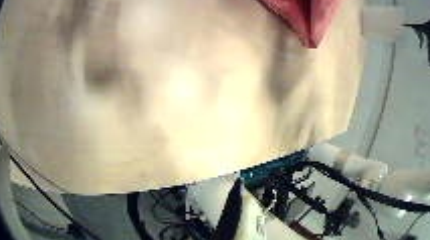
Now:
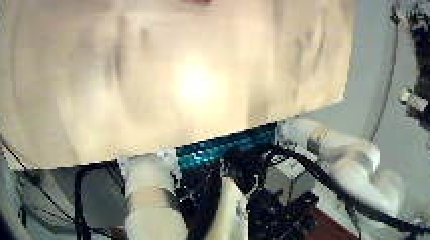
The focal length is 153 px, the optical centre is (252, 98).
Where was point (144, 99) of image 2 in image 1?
[246, 120]
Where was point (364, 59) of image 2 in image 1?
[359, 96]
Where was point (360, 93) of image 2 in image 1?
[353, 125]
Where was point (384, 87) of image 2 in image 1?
[375, 121]
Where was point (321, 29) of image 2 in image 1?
[346, 73]
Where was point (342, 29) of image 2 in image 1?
[355, 73]
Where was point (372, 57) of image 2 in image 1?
[367, 95]
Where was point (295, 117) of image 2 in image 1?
[320, 143]
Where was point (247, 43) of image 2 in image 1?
[312, 82]
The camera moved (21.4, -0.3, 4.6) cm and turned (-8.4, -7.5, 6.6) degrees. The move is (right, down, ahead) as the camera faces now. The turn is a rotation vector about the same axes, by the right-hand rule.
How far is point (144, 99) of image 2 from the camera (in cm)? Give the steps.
In image 1: (246, 120)
Lens distortion: too large to triangulate
Depth ≈ 22.9 cm
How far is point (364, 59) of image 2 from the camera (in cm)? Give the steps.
In image 1: (359, 96)
Lens distortion: too large to triangulate
Depth ≈ 91.6 cm
